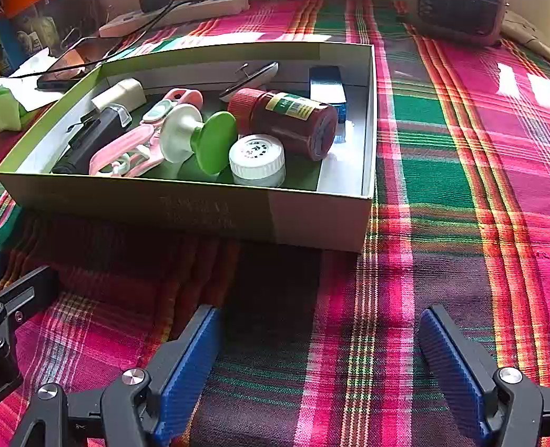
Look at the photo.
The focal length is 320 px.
d(the surface at (388, 47), the surface at (418, 349)) (inches): 11
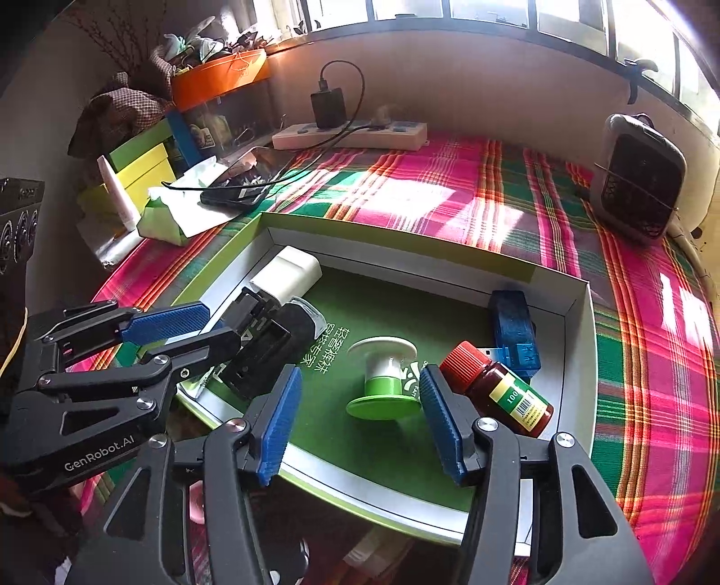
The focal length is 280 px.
d(the surface at (222, 267), the surface at (497, 259)) (inches): 7
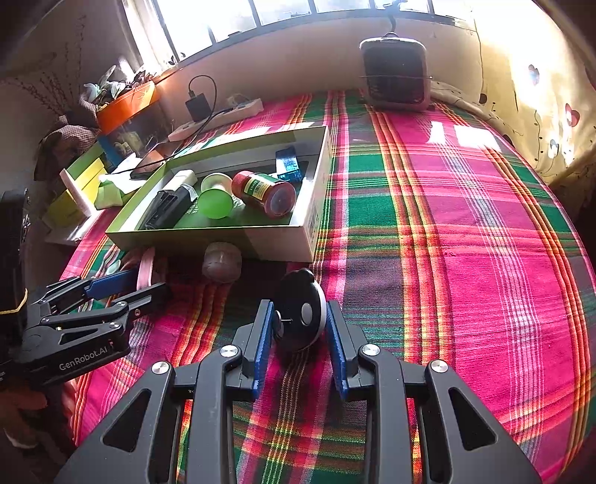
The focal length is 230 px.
d(the surface at (171, 102), the surface at (426, 350)) (inches): 33
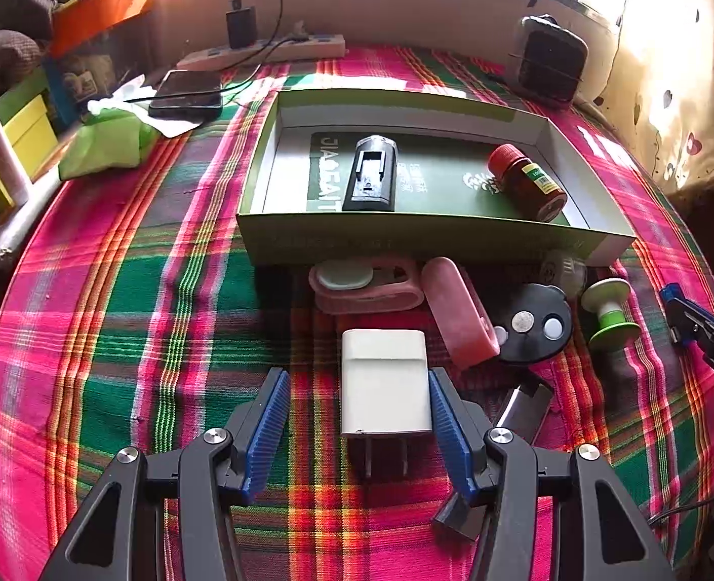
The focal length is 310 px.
d(the surface at (218, 261), the surface at (515, 466)) (inches): 6
